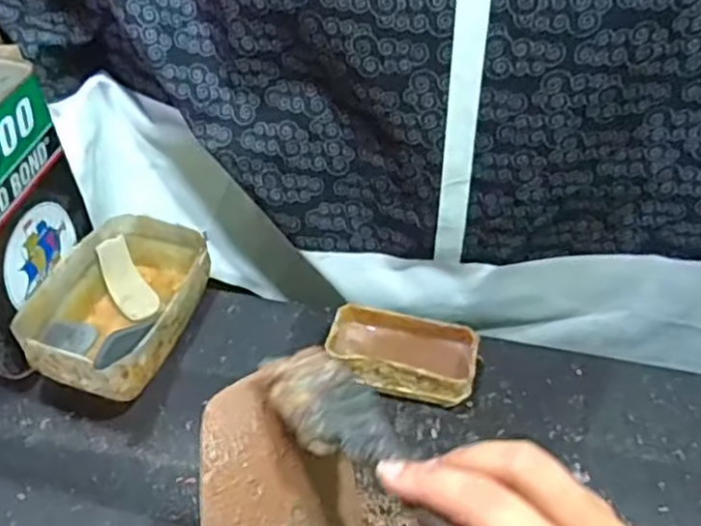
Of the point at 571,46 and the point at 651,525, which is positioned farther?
the point at 571,46

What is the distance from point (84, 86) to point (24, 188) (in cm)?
27.1

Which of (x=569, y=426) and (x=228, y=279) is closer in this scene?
(x=569, y=426)

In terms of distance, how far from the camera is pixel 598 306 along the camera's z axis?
86.8cm

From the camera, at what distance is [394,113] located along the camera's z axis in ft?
2.193

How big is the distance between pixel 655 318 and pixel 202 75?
2.024 ft

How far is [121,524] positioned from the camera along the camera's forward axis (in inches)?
20.16

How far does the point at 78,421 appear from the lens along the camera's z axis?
616mm

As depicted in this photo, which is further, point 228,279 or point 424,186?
point 228,279

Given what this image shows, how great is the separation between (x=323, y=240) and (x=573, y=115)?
0.299 m

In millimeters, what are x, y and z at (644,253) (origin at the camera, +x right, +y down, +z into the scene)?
(332, -10, 796)

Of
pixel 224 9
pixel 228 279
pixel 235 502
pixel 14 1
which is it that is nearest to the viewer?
pixel 235 502

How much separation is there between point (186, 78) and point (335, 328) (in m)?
0.331

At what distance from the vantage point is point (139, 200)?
34.64 inches

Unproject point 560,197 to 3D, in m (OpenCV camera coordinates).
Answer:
(0.217, -0.068, 0.724)

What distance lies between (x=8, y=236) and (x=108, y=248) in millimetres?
126

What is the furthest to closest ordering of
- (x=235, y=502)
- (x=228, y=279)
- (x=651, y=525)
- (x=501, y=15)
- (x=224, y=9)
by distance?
(x=228, y=279) → (x=224, y=9) → (x=501, y=15) → (x=651, y=525) → (x=235, y=502)

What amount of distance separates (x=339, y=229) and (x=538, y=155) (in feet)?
0.760

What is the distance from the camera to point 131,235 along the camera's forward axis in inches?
26.85

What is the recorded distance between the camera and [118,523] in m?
0.513

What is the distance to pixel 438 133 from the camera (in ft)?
2.208

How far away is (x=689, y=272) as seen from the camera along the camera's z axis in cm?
80.3

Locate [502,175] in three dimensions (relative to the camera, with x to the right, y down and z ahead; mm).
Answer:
(154, -89, 704)
